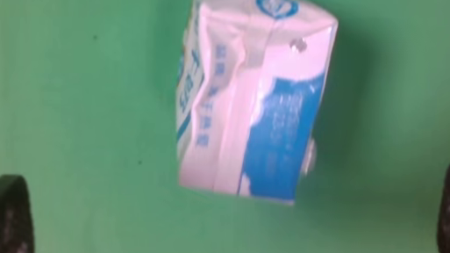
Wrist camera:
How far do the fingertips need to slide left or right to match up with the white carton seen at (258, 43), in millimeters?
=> 13 mm to the right
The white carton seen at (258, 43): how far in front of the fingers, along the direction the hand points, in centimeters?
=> ~5.7 cm
